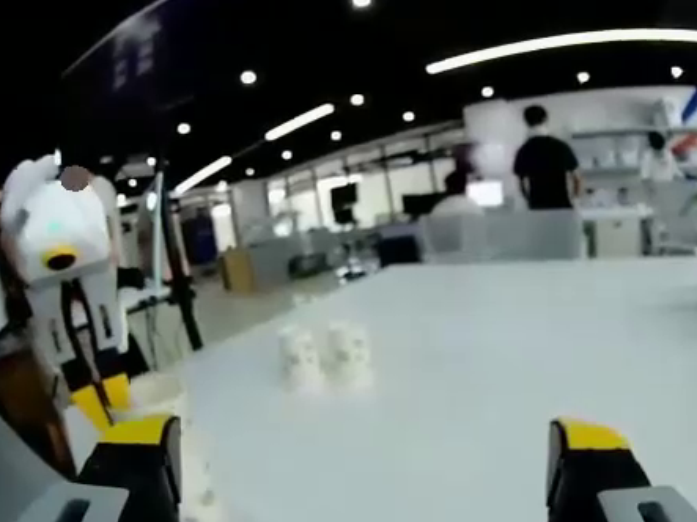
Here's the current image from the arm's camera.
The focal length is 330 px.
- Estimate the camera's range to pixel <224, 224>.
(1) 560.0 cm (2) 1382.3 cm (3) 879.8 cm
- 1
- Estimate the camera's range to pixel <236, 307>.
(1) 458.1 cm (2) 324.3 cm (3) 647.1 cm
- 1
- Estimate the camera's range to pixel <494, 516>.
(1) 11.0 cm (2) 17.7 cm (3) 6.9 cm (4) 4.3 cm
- 2
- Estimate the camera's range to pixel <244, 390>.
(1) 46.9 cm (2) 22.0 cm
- 1
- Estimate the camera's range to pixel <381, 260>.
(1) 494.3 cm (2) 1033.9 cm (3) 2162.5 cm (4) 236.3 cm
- 1
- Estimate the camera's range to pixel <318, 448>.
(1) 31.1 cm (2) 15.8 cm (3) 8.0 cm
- 1
